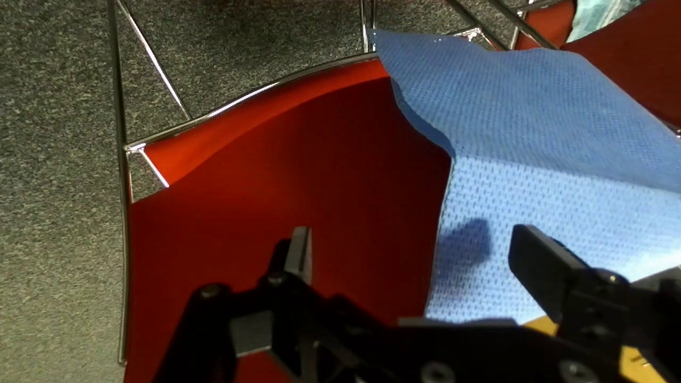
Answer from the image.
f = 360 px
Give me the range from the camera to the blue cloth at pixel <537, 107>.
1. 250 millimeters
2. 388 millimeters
1.
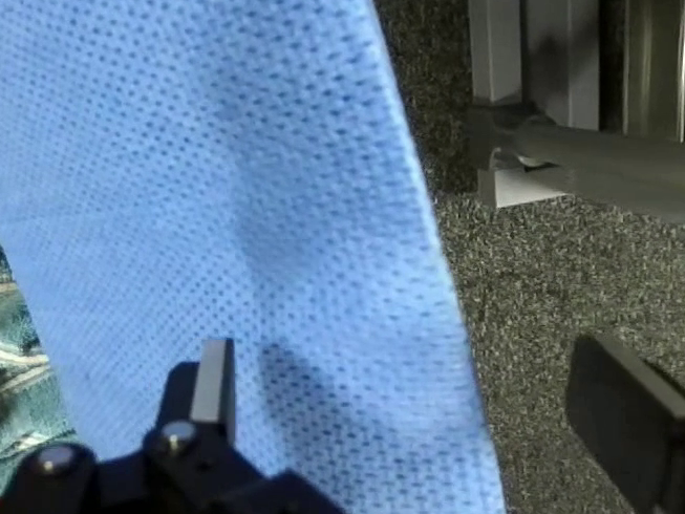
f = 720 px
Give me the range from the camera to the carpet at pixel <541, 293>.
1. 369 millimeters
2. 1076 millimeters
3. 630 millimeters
2.
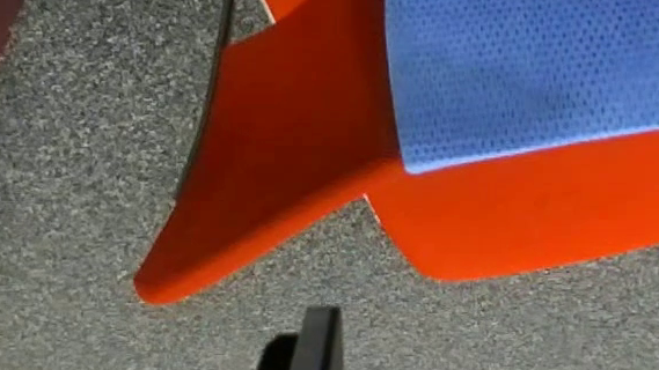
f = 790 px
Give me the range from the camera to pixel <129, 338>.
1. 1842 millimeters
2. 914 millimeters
1.
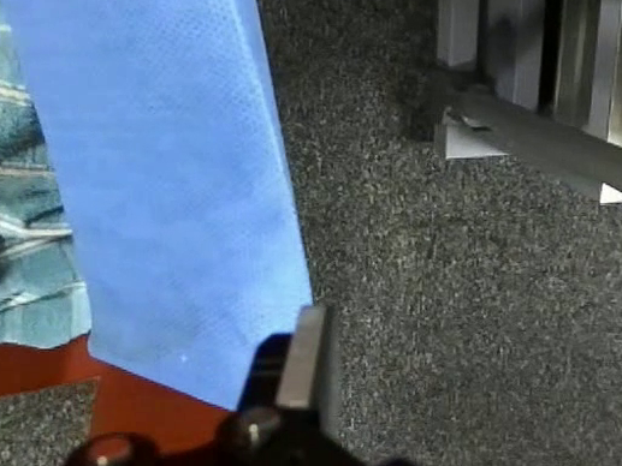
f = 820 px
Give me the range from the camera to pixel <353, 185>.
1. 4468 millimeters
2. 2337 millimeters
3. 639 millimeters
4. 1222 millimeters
4.
